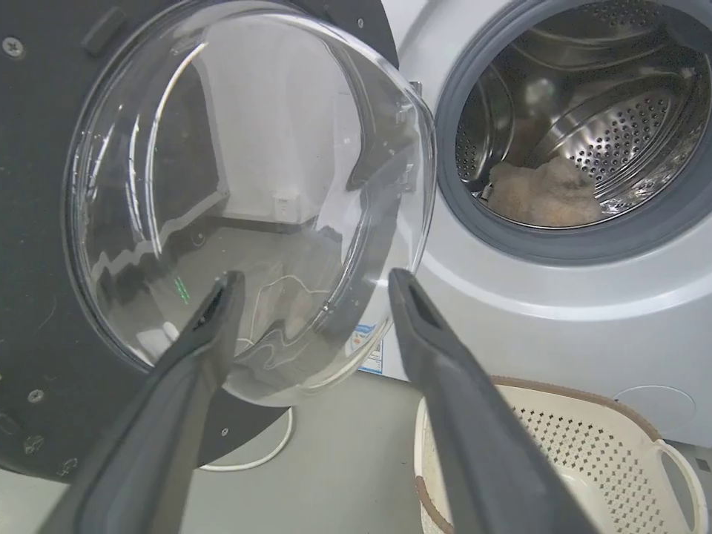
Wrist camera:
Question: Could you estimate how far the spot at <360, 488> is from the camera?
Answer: The spot at <360, 488> lies at roughly 22.6 in from the camera.

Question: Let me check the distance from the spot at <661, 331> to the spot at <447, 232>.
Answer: Between the spot at <661, 331> and the spot at <447, 232>, the distance is 12.2 in.

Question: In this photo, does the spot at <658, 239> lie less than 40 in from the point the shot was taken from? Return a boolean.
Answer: True

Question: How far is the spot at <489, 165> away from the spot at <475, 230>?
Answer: The distance of the spot at <489, 165> from the spot at <475, 230> is about 14.7 in.

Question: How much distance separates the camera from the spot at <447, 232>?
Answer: From where the picture was taken, the spot at <447, 232> is about 21.3 in away.

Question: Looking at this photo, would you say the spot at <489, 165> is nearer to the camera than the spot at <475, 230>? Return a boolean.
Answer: False

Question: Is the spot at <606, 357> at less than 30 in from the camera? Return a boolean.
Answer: True

